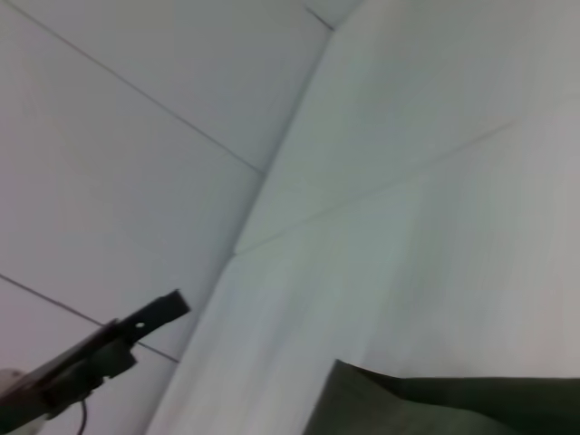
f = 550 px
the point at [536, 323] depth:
341 mm.
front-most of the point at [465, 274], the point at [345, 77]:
The point at [465, 274].
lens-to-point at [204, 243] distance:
1008 mm.
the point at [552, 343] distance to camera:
323 mm.
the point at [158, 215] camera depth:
972 mm.
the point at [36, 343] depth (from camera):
835 mm.
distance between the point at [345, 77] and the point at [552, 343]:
712 mm.
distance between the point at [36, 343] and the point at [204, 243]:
316 mm.
